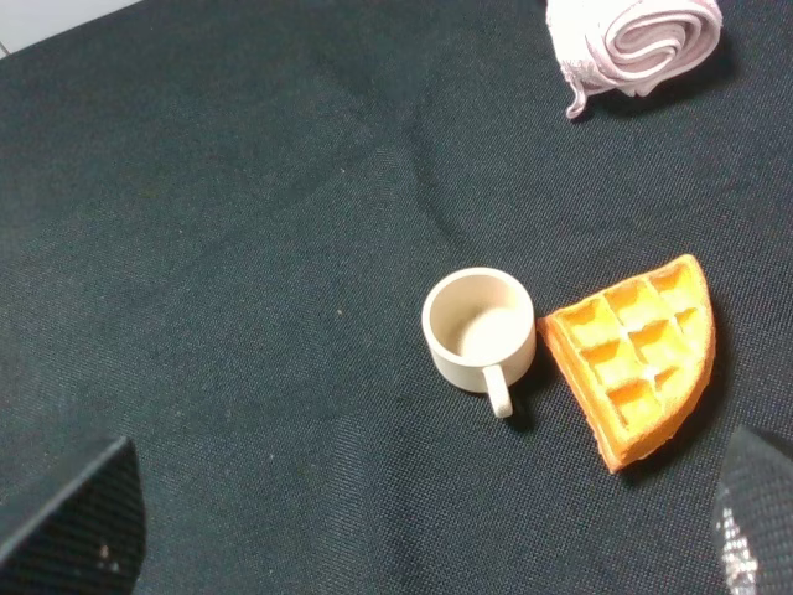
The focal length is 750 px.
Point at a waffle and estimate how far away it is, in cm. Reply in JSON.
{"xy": [632, 347], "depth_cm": 34.9}
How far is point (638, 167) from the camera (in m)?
0.444
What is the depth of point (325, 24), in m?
0.563
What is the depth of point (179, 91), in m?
0.552
